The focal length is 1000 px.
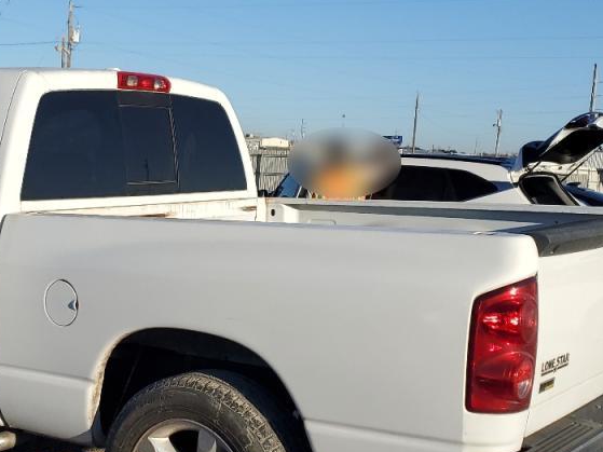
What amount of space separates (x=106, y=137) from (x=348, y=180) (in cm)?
258

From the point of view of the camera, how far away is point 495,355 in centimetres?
311

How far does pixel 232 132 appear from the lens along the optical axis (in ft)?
18.4

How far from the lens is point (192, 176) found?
5.19 m

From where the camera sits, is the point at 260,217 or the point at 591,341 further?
the point at 260,217

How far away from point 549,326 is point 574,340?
0.26m

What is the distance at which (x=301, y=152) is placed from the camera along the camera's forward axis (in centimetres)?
701

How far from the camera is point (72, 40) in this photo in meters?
36.3

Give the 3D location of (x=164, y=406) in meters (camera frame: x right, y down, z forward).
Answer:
(-0.50, 0.66, 3.61)

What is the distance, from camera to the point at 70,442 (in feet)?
13.3

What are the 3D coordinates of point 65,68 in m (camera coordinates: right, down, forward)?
(-1.08, -0.72, 4.56)

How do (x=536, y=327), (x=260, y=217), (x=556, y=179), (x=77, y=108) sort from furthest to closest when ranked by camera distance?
(x=556, y=179)
(x=260, y=217)
(x=77, y=108)
(x=536, y=327)

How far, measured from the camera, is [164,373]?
4.09m

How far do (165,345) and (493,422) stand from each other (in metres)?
1.28

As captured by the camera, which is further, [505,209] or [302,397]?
[505,209]

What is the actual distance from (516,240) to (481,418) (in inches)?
21.7

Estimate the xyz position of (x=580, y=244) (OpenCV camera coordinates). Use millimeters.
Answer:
(916, 67, 3481)

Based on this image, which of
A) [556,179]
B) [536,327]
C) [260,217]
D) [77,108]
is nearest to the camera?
[536,327]

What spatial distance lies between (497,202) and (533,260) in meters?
6.52

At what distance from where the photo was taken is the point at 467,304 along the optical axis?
309 cm

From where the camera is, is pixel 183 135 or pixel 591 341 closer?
pixel 591 341

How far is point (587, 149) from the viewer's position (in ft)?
27.9

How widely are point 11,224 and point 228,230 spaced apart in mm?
1042
